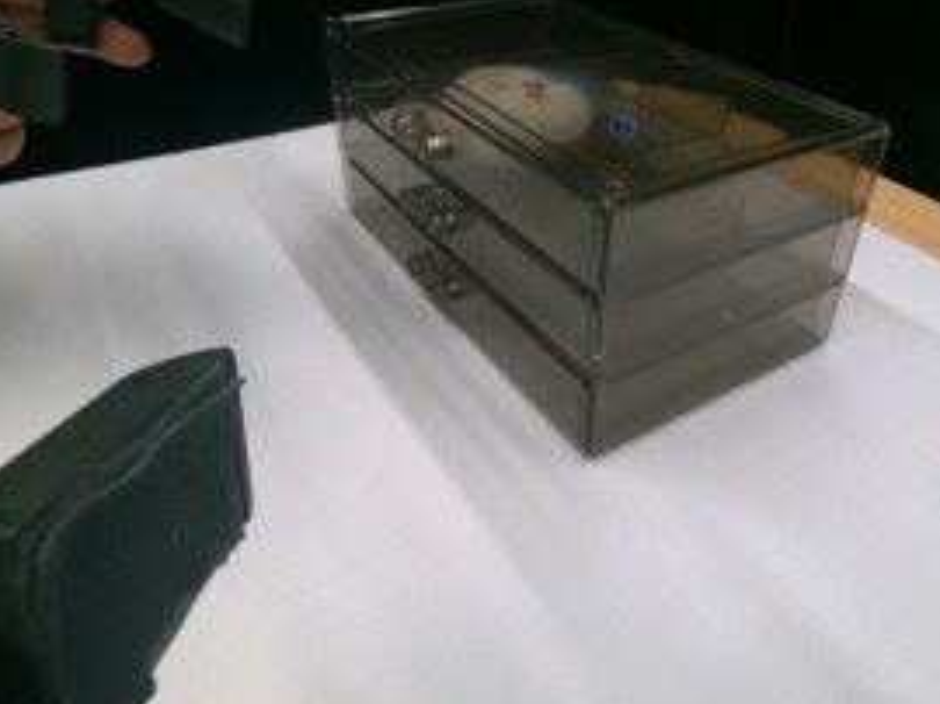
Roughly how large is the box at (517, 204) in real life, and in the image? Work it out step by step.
Real span ≈ 25.8 cm
Edges: (339, 136), (830, 324)
Span in pixels = sqrt((830 - 339)^2 + (324 - 136)^2) = 526 px
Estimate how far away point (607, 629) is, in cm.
22.7
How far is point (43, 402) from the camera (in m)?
0.30
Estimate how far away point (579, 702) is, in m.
0.21
